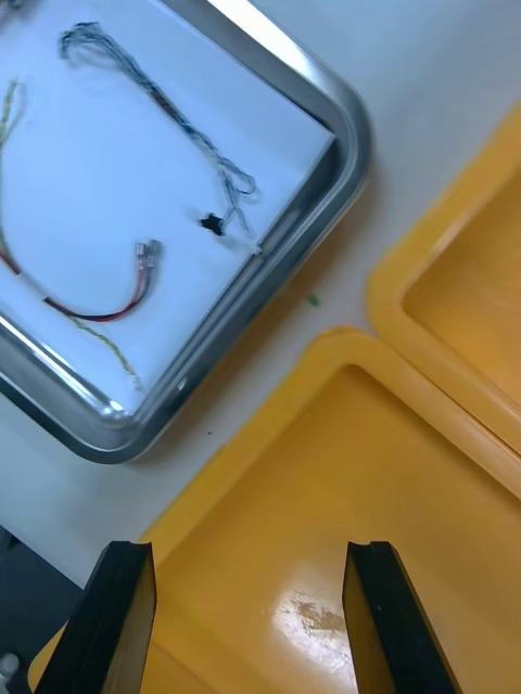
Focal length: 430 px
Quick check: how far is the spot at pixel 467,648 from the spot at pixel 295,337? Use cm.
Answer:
24.5cm or so.
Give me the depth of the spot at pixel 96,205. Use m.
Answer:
Estimated at 0.263m.
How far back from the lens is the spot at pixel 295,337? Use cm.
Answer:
I'd estimate 26.6cm.
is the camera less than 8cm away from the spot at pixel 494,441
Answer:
No
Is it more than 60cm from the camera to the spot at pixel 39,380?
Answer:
No
